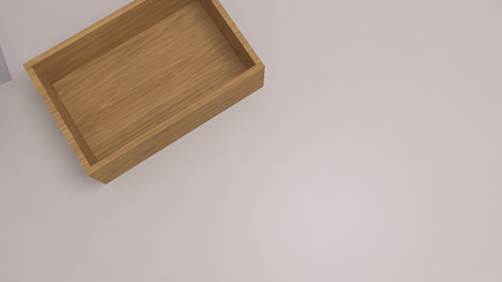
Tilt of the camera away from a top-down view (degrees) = 13
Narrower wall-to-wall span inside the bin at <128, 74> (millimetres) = 98
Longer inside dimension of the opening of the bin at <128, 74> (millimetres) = 153
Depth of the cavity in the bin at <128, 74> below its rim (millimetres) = 43
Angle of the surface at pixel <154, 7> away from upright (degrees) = 0
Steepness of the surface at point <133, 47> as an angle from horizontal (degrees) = 0
